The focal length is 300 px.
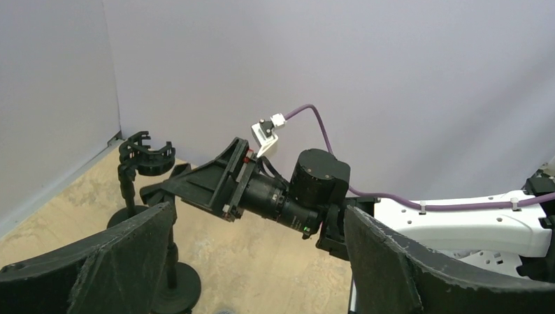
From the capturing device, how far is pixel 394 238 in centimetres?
9.9

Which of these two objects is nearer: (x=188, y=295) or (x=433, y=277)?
(x=433, y=277)

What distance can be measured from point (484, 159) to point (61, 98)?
927 millimetres

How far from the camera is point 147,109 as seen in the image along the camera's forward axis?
82.2 centimetres

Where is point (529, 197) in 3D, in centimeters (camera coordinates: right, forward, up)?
(28.7, 34.0, -4.6)

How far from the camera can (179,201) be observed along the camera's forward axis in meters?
0.742

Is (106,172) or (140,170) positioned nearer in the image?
(140,170)

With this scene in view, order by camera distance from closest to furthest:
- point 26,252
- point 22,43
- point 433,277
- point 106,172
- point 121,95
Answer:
point 433,277, point 22,43, point 26,252, point 106,172, point 121,95

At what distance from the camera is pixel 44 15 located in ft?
1.802

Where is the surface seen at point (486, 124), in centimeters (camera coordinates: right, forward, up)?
(42.0, 60.3, 6.5)

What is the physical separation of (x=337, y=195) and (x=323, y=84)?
1.125 ft

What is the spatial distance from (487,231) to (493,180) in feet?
1.331

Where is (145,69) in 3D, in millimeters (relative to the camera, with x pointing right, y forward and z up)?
(-333, 751, 220)

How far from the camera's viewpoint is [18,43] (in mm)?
521

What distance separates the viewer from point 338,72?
623 millimetres

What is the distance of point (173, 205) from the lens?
15.54 inches

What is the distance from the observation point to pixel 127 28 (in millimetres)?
697

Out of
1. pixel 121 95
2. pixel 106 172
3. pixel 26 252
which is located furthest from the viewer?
pixel 121 95

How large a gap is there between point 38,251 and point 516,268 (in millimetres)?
795

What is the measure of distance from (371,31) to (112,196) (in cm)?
67.7

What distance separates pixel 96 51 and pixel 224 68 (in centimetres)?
30.5

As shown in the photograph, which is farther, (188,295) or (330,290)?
(330,290)

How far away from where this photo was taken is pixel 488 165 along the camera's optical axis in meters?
0.650
